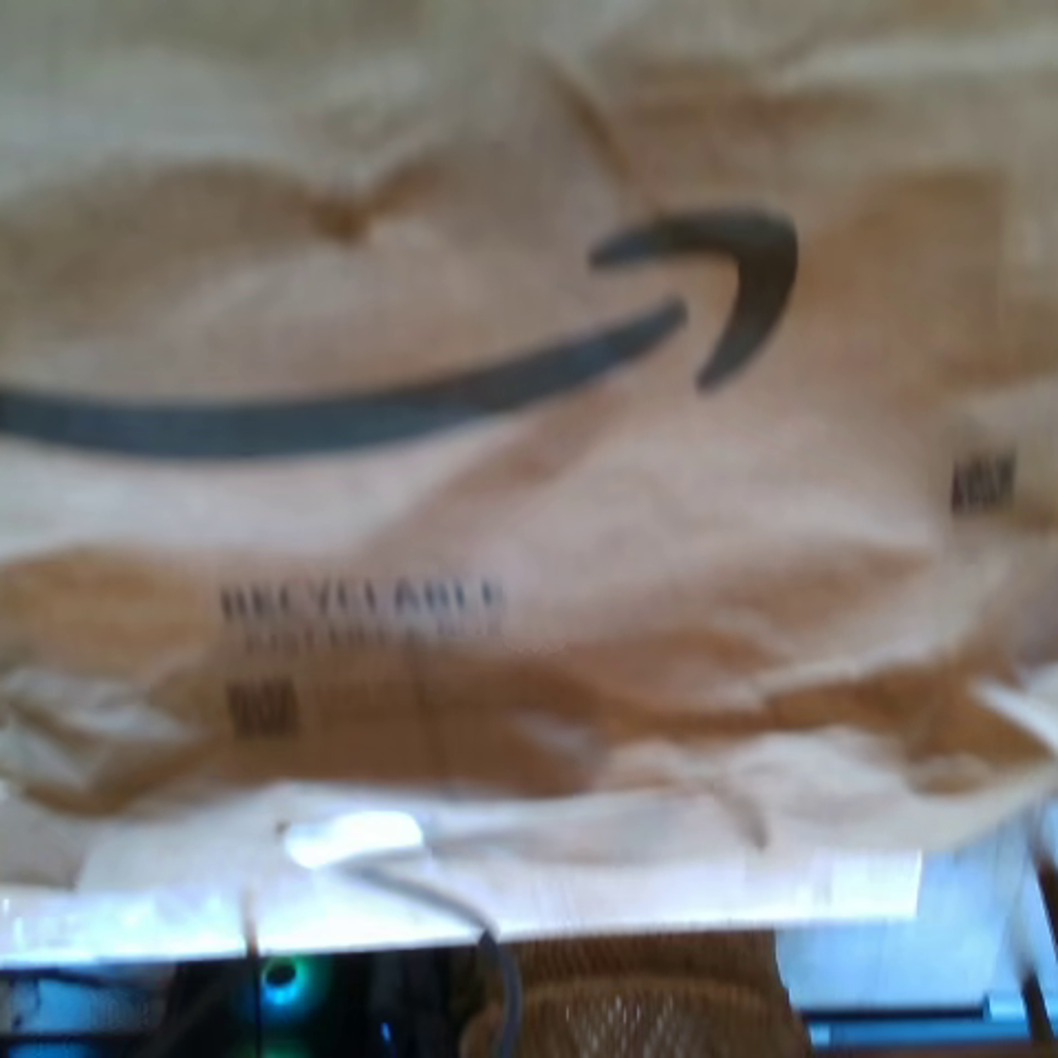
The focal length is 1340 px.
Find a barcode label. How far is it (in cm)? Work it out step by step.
Position in the image: (261, 706)
Edge pixels: (230, 711), (298, 707)
Size in pixels = sqrt((298 - 230)**2 + (711 - 707)**2) = 68 px
Physical size ~ 2.4 cm
Depth = focal length * physical size / size in pixels = 1340 * 2.4 / 68 = 47.3 cm
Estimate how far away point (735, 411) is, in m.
0.38
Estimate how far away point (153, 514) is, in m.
0.41
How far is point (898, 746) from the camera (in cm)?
45.4
